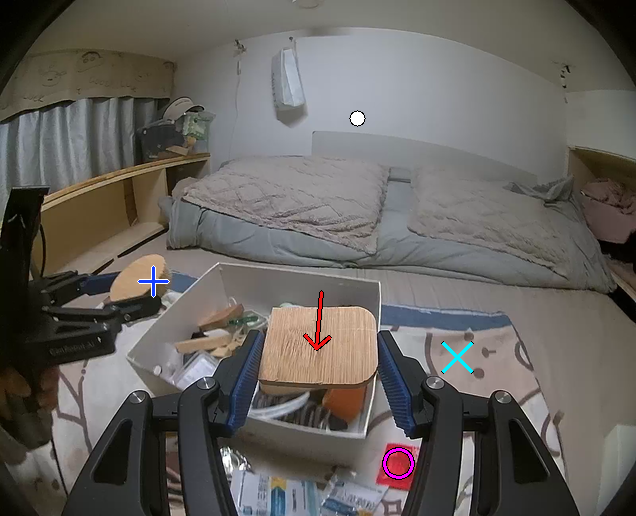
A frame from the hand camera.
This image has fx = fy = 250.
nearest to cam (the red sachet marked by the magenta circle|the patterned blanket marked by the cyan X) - the red sachet
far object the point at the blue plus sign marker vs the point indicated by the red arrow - the point at the blue plus sign marker
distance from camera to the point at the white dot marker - 35.9 inches
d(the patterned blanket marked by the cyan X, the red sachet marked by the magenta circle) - 9.2 inches
